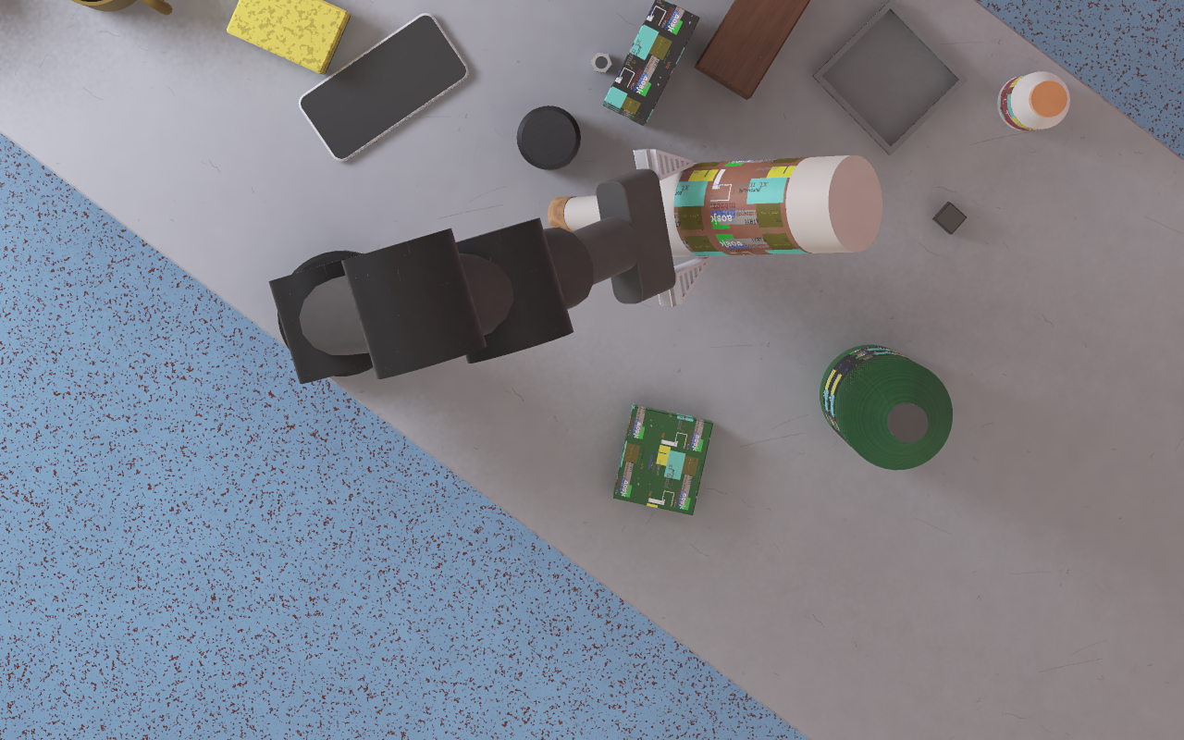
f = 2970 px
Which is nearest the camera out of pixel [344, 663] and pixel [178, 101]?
pixel [178, 101]

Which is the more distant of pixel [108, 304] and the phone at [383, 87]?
pixel [108, 304]

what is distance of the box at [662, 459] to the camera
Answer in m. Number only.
2.58

